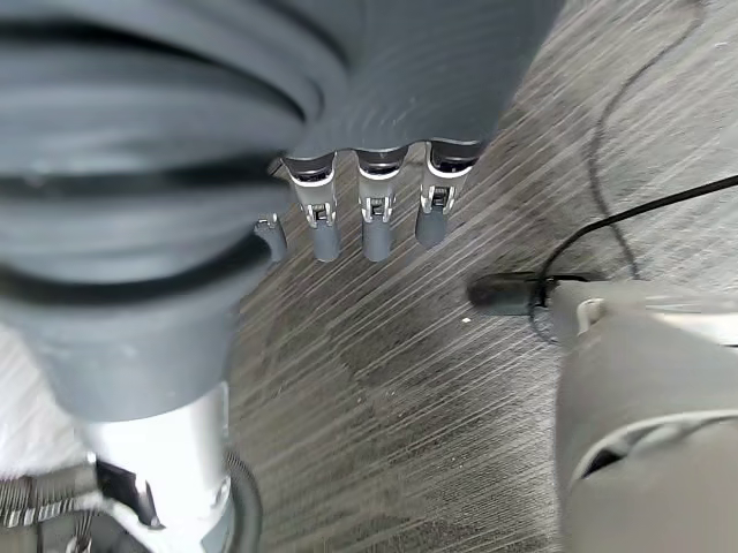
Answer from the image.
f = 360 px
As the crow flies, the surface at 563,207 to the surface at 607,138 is 4.2 inches.
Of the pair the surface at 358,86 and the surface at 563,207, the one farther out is the surface at 563,207.
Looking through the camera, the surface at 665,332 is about 9.3 inches away.
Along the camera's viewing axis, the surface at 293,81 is 2.1 inches out.
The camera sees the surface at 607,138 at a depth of 20.1 inches.
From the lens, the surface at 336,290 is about 27.9 inches away.
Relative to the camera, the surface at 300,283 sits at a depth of 29.2 inches.
